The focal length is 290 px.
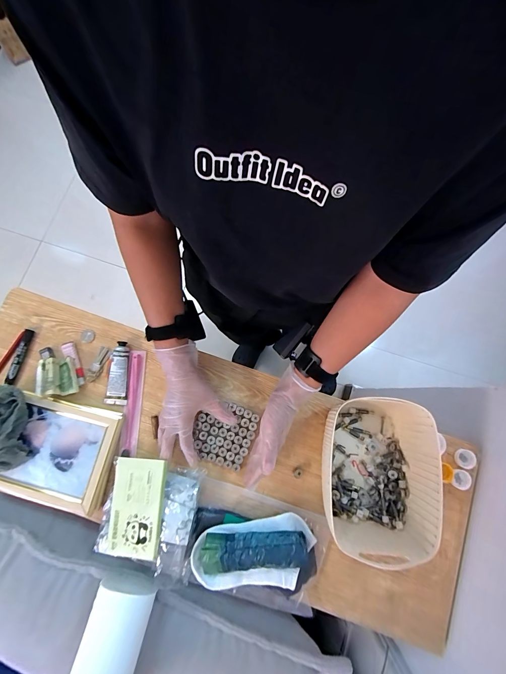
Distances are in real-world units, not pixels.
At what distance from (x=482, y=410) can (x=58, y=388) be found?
2.559ft

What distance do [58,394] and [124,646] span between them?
0.374 m

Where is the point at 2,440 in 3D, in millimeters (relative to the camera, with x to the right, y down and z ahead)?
(-381, 157, 441)

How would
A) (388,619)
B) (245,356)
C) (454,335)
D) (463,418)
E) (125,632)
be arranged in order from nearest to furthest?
(125,632) → (388,619) → (463,418) → (245,356) → (454,335)

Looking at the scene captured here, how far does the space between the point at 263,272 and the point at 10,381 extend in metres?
0.493

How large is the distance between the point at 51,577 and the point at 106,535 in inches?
4.50

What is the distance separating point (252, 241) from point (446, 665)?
27.03 inches

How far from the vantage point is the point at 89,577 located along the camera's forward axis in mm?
460

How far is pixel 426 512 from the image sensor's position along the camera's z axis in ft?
1.394

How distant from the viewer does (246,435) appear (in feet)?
1.623

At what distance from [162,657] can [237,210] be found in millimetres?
625

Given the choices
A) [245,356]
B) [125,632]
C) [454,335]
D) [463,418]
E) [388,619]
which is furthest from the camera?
[454,335]

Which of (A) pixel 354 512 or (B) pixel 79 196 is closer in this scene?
(A) pixel 354 512

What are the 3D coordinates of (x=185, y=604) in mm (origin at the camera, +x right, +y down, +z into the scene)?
(-109, 434, 470)

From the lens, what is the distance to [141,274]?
0.400 metres

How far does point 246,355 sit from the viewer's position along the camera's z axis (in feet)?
4.406

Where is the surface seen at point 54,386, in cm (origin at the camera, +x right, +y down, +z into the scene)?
(-33.4, 8.4, 48.8)

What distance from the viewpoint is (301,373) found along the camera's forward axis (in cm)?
42.6

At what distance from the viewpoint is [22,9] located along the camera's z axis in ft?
0.591

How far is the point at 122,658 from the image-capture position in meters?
0.392

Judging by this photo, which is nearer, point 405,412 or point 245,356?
point 405,412

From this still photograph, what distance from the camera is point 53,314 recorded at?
0.551 meters

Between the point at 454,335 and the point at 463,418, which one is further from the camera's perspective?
the point at 454,335
